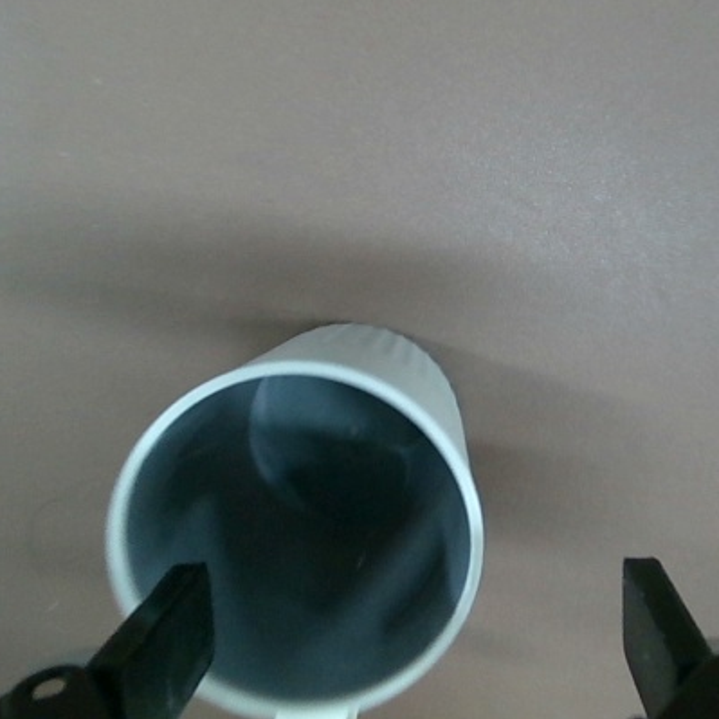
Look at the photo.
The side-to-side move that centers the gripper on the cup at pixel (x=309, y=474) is 4.2 centimeters left.
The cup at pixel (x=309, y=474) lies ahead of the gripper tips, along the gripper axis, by 7.7 centimeters.
